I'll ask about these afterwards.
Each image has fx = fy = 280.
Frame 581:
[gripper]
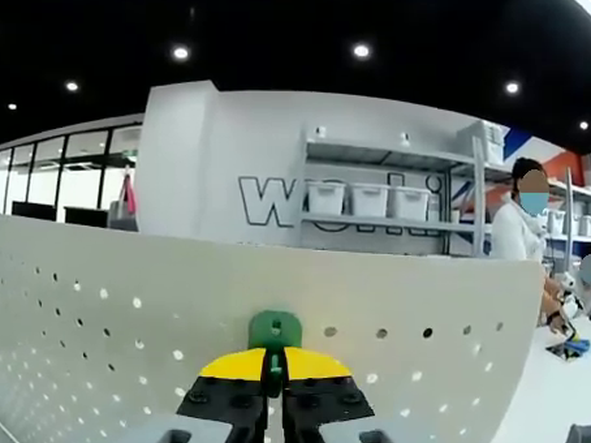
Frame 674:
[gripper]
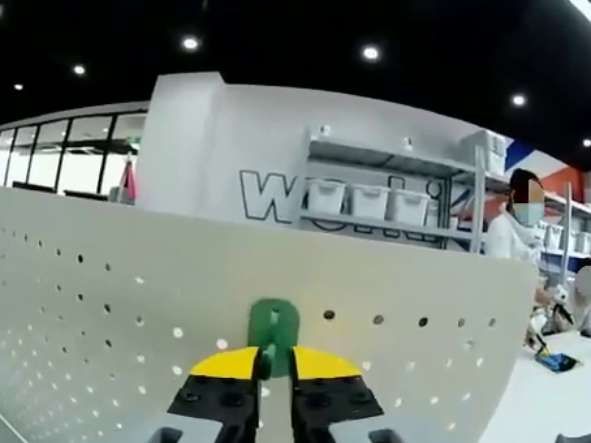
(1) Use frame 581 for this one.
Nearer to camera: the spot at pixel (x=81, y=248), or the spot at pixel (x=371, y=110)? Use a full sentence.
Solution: The nearer to the camera, of the spot at pixel (x=81, y=248) and the spot at pixel (x=371, y=110), is the spot at pixel (x=81, y=248).
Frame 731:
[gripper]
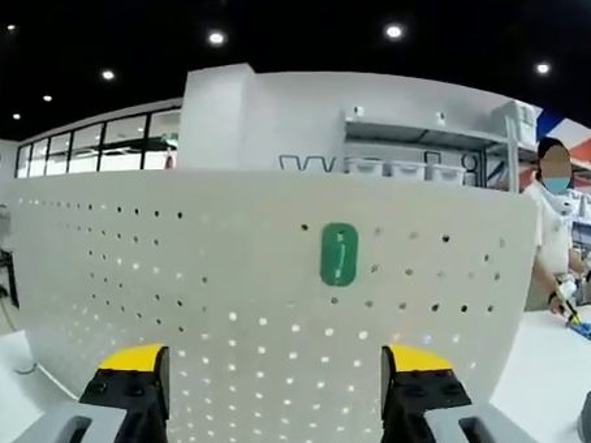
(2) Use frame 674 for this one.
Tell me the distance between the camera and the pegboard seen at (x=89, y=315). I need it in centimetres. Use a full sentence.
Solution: Measured from the camera, the pegboard seen at (x=89, y=315) is 13.5 cm away.
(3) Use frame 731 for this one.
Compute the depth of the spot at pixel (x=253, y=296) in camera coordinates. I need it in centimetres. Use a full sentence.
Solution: From where the picture was taken, the spot at pixel (x=253, y=296) is about 20.5 cm away.
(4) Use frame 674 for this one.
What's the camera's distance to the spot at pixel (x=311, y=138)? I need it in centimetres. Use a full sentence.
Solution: The estimated depth of the spot at pixel (x=311, y=138) from the camera is 196.6 cm.
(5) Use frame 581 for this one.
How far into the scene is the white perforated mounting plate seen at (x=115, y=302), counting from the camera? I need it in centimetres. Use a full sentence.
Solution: The depth of the white perforated mounting plate seen at (x=115, y=302) is 12.9 cm.
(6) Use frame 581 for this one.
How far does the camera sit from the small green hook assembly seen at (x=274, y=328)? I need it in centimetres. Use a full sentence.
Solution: Relative to the camera, the small green hook assembly seen at (x=274, y=328) sits at a depth of 11.8 cm.
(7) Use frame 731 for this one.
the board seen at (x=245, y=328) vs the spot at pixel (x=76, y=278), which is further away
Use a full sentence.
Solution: Measured from the camera, the farther of the board seen at (x=245, y=328) and the spot at pixel (x=76, y=278) is the spot at pixel (x=76, y=278).
